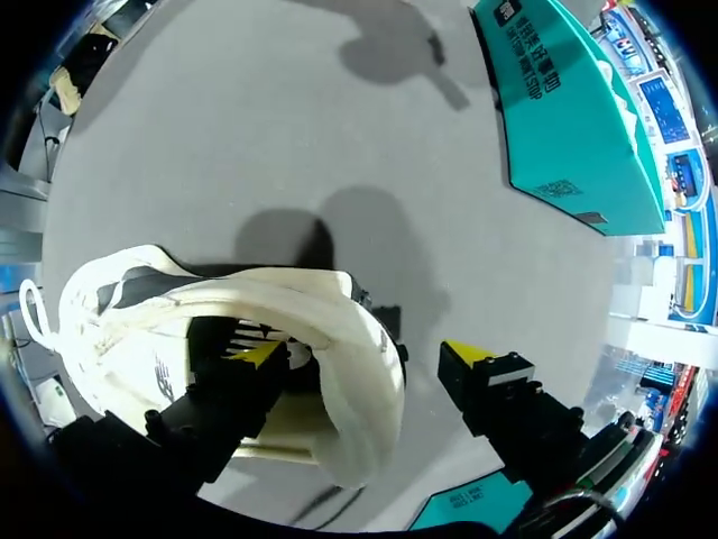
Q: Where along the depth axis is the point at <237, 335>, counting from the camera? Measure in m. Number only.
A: 0.112
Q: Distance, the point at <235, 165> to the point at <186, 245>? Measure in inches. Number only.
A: 2.8
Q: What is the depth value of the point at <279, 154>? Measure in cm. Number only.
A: 15.8
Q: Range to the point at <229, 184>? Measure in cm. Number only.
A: 15.0
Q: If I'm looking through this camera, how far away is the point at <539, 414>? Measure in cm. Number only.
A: 4.4
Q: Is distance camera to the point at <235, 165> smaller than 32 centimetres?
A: yes
